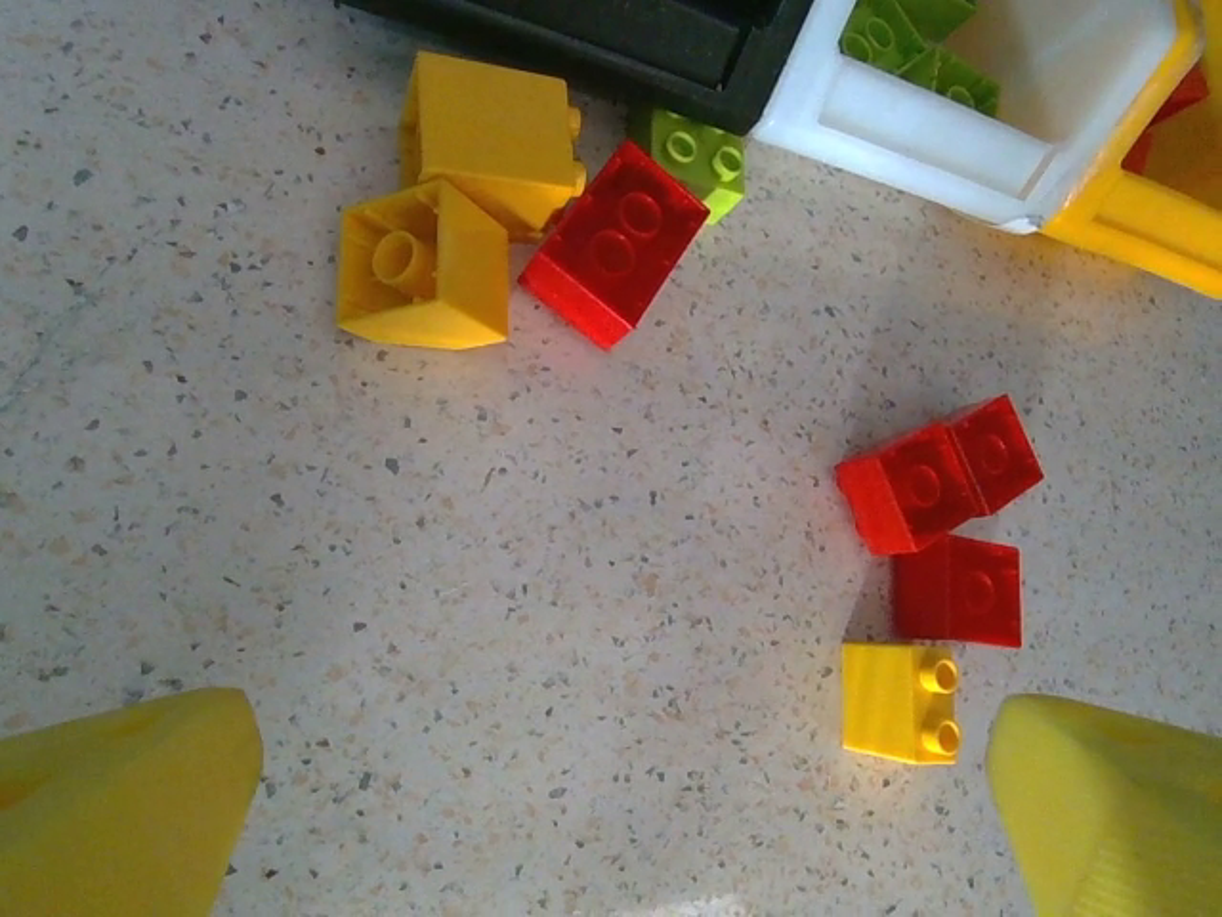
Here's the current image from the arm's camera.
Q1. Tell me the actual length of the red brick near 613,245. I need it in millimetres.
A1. 52

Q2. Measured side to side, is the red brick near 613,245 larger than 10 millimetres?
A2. Yes.

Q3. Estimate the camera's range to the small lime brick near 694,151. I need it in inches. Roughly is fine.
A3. 8

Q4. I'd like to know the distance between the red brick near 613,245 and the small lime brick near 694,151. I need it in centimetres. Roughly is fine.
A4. 4

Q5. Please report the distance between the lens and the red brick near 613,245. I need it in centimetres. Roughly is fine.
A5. 20

